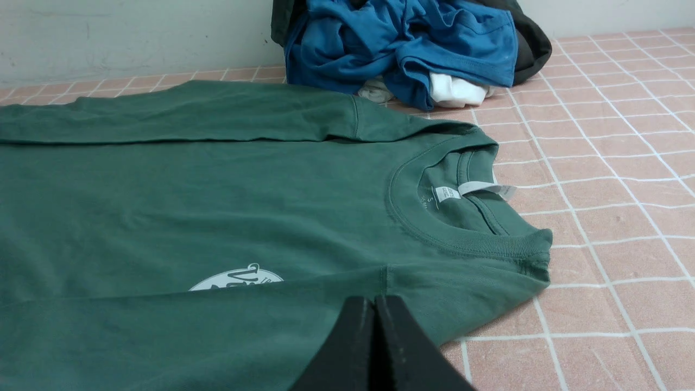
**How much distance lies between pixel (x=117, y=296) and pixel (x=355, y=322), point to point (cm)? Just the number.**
31

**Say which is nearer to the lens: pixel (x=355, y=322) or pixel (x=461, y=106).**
pixel (x=355, y=322)

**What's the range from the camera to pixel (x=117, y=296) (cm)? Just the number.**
36

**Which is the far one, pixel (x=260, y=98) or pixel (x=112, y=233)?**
pixel (x=260, y=98)

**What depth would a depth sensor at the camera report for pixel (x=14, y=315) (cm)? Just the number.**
35

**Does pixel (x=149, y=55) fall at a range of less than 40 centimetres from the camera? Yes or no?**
no

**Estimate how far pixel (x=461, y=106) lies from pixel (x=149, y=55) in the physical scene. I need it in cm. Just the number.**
51

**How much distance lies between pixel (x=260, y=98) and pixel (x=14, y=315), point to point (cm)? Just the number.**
35

